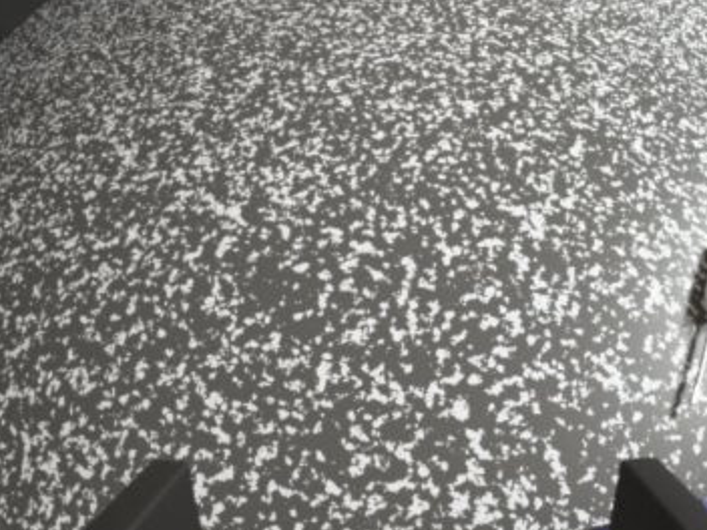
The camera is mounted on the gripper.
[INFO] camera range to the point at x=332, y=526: 21.4 cm
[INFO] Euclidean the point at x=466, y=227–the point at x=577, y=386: 11.2 cm
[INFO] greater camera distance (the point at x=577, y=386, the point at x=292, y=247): the point at x=292, y=247
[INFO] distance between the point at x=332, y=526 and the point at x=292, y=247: 15.7 cm
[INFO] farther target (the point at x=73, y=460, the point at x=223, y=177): the point at x=223, y=177
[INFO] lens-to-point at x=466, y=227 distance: 29.9 cm
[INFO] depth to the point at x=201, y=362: 26.4 cm
